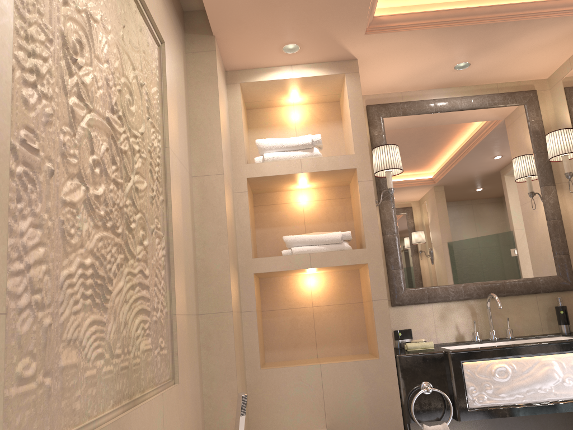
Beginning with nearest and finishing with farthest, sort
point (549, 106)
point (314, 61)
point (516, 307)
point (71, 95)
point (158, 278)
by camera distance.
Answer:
1. point (71, 95)
2. point (158, 278)
3. point (314, 61)
4. point (516, 307)
5. point (549, 106)

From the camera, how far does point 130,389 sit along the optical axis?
1.33 metres

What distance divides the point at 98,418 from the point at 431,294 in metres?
2.33

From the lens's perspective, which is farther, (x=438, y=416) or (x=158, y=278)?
(x=438, y=416)

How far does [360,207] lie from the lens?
2.71 meters

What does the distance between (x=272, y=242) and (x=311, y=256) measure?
0.46 metres

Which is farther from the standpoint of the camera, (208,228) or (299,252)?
(299,252)

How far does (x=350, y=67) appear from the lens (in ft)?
9.30

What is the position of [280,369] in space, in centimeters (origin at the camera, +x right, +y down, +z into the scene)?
(-3, 78, 252)

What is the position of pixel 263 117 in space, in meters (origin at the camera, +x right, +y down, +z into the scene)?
(-0.15, -0.63, 3.19)

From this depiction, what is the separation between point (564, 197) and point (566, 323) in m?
0.80

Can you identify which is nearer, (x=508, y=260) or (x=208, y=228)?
(x=208, y=228)

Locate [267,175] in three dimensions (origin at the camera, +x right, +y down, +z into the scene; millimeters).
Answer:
(-103, -216, 2719)

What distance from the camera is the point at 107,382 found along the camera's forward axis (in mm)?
1178

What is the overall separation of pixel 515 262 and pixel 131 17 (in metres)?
2.57

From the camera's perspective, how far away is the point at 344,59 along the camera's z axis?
2828mm

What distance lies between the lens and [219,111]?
2404mm

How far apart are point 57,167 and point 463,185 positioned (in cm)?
268

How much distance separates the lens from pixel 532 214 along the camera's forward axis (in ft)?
10.3

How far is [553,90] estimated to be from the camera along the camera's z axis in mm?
3259

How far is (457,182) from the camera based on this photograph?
318 centimetres

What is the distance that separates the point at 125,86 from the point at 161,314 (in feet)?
2.51

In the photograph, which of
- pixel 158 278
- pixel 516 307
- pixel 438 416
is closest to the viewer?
pixel 158 278
